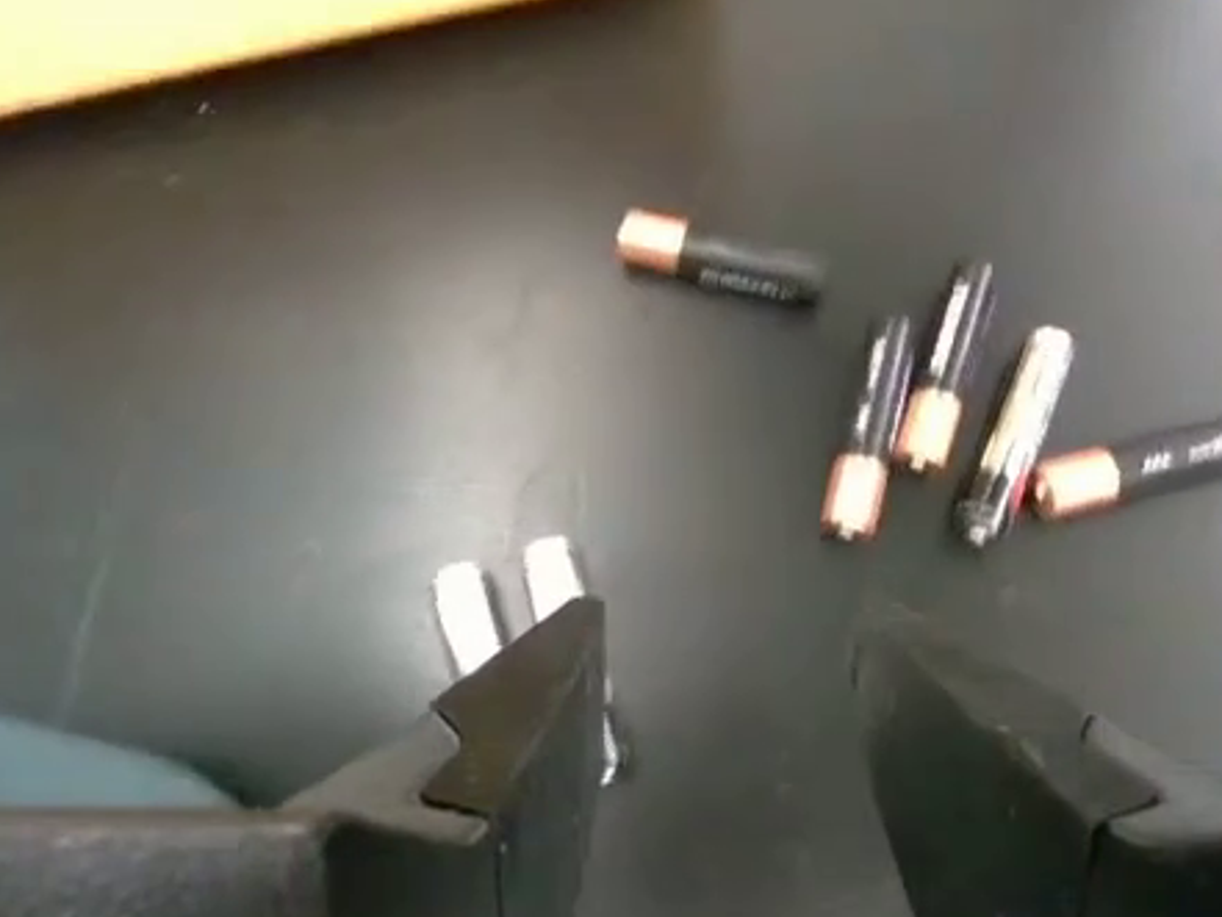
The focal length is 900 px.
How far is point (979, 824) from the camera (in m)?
0.07
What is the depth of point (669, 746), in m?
0.17
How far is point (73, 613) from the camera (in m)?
0.18
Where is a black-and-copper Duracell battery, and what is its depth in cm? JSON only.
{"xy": [727, 267], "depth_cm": 18.4}
